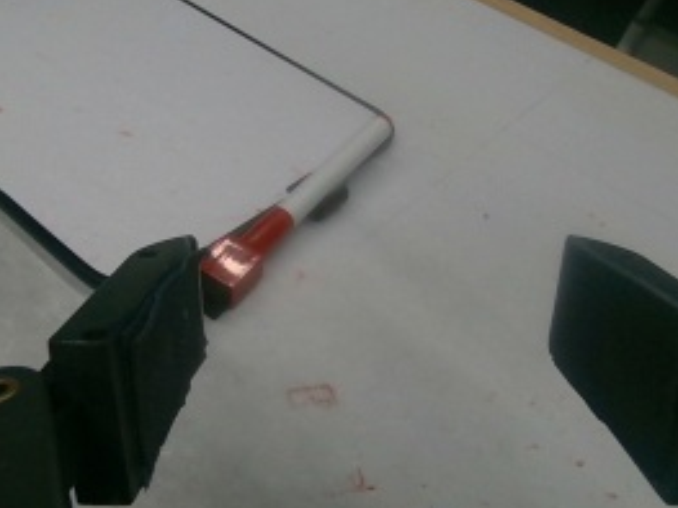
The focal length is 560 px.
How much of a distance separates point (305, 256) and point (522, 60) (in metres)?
0.245

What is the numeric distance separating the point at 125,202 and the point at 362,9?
0.240 meters

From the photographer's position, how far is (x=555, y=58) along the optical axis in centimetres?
38.1

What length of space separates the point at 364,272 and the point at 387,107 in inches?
4.68

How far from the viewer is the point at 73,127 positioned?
0.218 metres

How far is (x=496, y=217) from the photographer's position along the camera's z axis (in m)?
0.241

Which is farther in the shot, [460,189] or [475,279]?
[460,189]

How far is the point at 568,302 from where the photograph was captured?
96 mm

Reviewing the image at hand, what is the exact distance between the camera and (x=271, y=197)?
216mm

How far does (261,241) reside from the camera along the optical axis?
0.629 ft

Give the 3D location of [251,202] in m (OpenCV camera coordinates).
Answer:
(-0.033, -0.019, 0.211)

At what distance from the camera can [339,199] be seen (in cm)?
22.5

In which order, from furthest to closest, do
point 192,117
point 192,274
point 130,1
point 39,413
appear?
point 130,1, point 192,117, point 192,274, point 39,413

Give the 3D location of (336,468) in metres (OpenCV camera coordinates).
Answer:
(-0.001, 0.057, 0.149)

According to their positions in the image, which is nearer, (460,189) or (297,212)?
(297,212)

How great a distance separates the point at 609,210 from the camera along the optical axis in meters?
0.265

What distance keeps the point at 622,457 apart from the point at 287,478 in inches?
4.07

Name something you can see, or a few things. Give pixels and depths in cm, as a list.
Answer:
- board (83, 91): 23.6 cm
